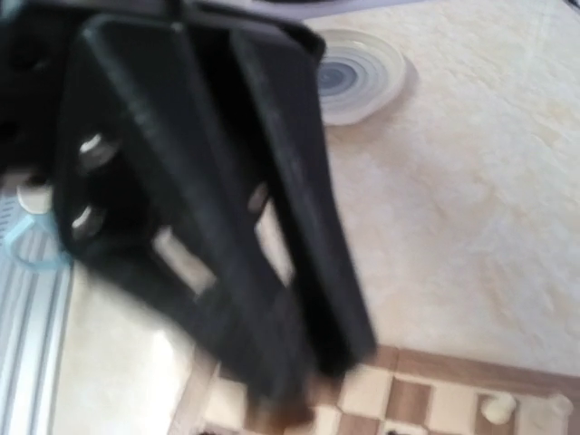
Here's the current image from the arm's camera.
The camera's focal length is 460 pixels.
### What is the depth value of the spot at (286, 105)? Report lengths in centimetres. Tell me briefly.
The camera is 10.1 cm from the spot at (286, 105).

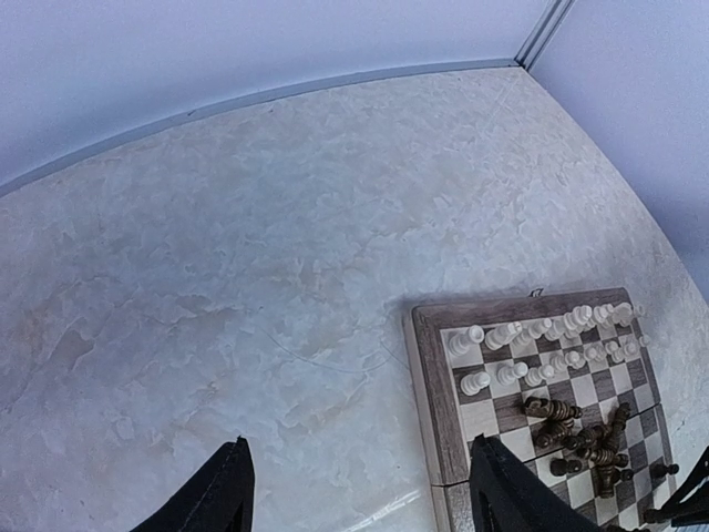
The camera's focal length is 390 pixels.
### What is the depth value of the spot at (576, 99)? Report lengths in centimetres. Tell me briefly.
The camera is 63.0 cm from the spot at (576, 99).

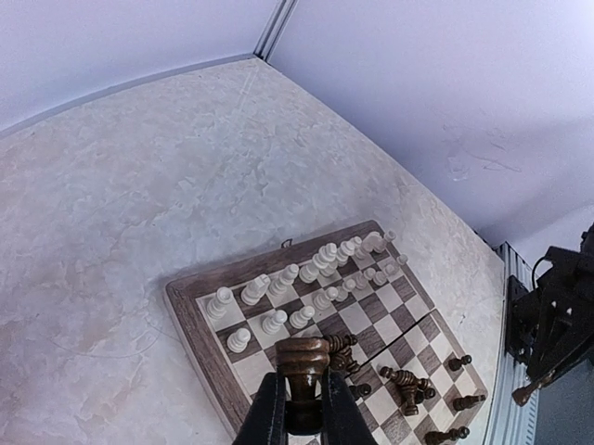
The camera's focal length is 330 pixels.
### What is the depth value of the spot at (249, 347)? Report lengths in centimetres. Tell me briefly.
The camera is 25.8 cm from the spot at (249, 347).

